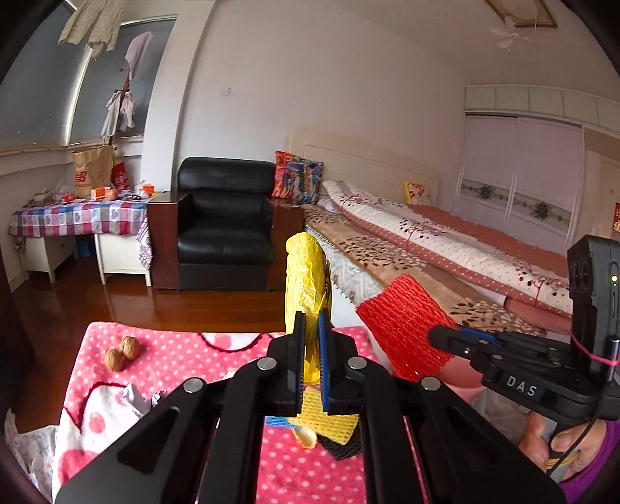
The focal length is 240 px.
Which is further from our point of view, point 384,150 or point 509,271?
point 384,150

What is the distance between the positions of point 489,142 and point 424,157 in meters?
1.044

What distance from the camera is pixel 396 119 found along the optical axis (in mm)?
2090

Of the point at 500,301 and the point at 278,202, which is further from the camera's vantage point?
the point at 278,202

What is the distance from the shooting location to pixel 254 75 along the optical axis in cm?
154.1

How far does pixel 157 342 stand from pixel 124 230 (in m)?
1.123

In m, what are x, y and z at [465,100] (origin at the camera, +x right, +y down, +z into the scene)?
(2.188, -2.193, 2.297)

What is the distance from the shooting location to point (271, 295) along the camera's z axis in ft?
4.753

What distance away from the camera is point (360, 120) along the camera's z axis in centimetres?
197.0

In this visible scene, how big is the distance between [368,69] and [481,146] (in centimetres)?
175.5

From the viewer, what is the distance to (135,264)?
115.7cm

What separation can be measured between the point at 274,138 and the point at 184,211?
0.998 m

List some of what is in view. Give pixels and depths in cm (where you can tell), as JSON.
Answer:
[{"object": "black armchair", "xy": [225, 221], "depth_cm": 153.2}, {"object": "red net", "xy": [403, 326]}, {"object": "yellow plastic bag", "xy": [304, 275], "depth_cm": 14.3}, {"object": "pink dotted table", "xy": [174, 349], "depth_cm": 31.5}, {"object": "peel", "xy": [306, 438], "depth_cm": 22.3}]

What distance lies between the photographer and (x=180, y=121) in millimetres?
1483

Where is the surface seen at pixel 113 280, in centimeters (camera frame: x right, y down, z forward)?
(-132.9, 17.1, 119.3)

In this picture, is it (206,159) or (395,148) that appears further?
(395,148)

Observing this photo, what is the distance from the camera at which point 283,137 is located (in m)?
1.811

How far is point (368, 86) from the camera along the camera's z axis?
1.876 m
